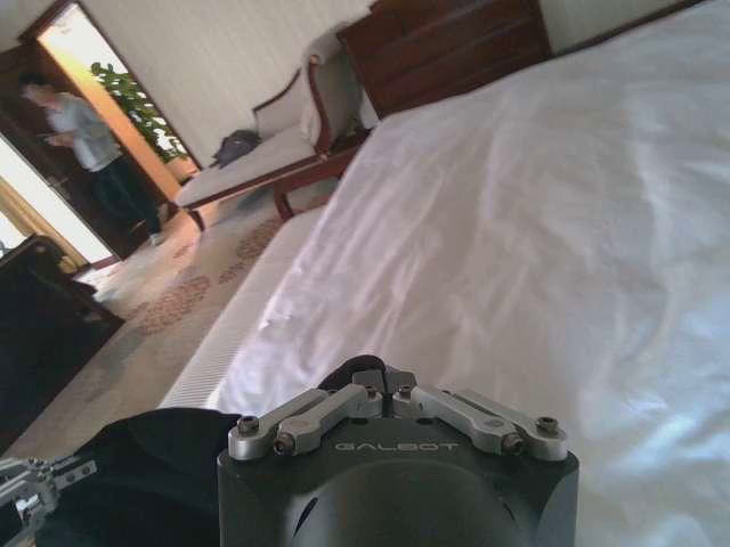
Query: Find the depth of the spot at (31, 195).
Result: That's 422.6 centimetres.
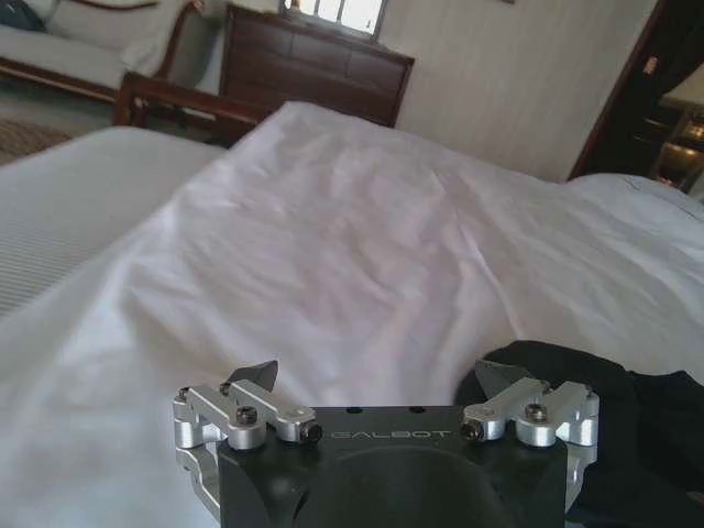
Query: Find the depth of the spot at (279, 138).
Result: That's 93.8 centimetres.
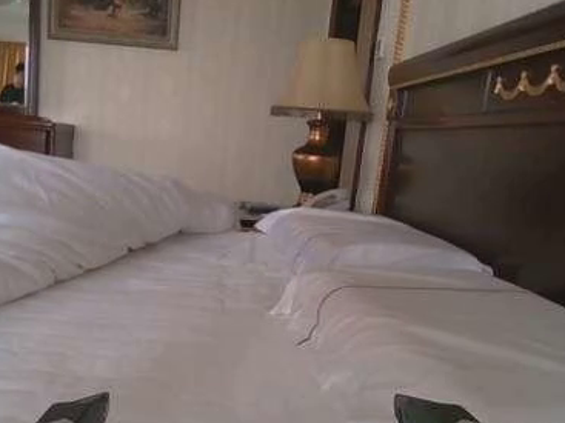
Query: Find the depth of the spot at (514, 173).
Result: That's 130.7 centimetres.
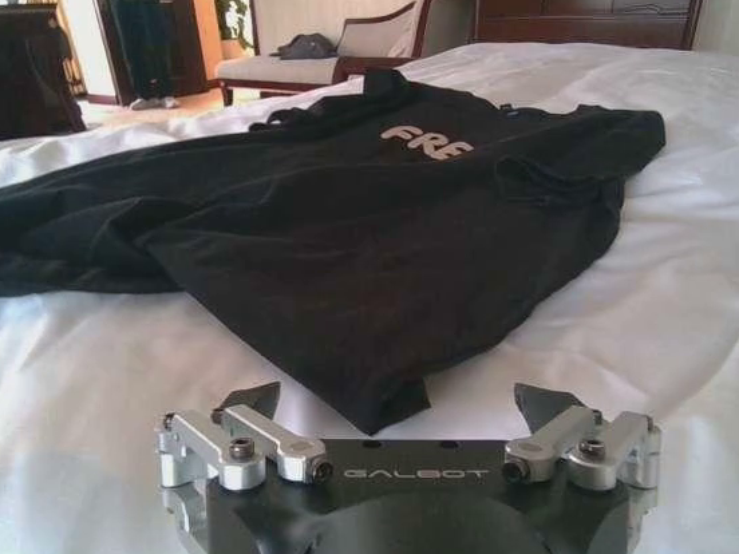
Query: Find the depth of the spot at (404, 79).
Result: That's 73.0 centimetres.
